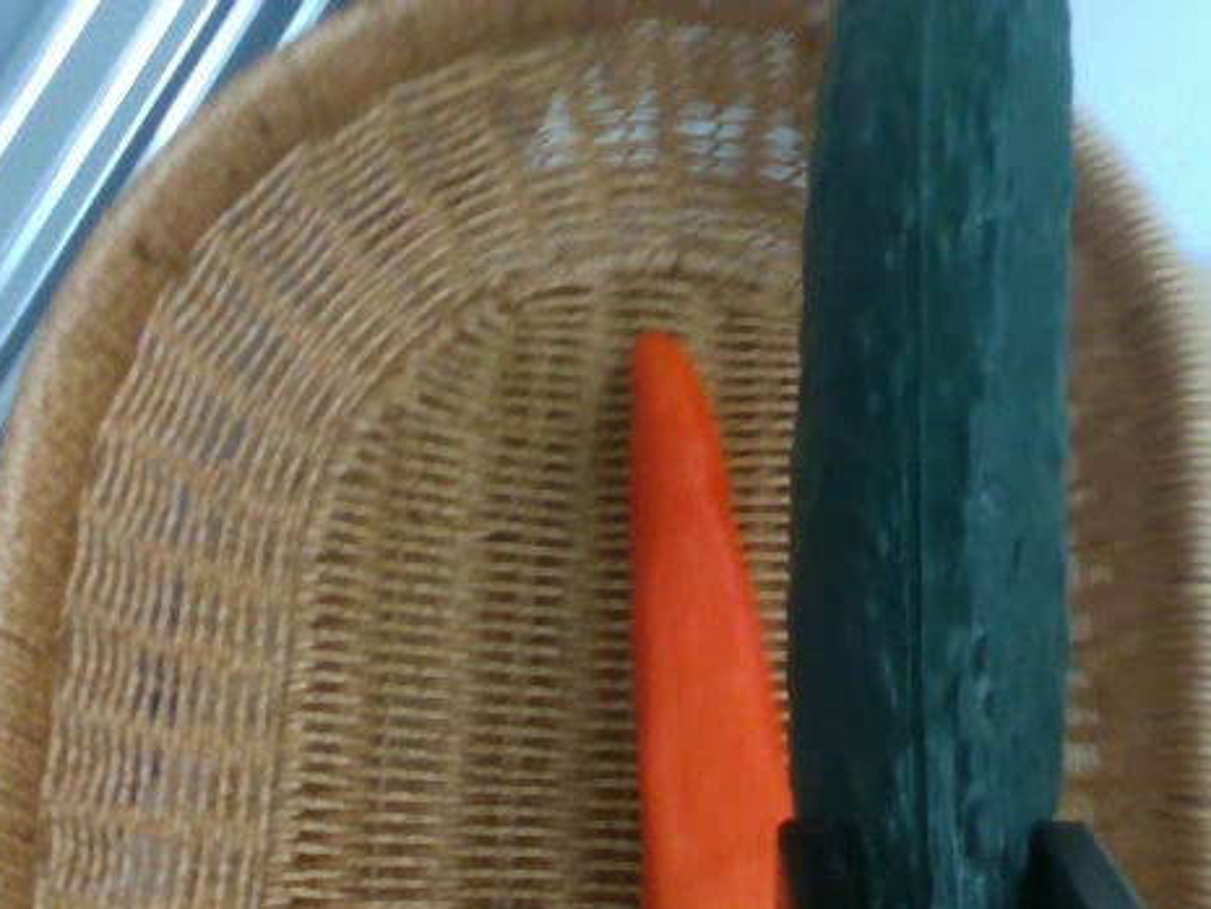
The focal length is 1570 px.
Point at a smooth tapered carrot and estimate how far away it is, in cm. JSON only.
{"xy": [709, 727], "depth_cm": 35.2}
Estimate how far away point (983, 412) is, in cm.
17.0
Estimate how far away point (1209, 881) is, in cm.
29.9
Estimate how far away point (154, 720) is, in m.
0.370
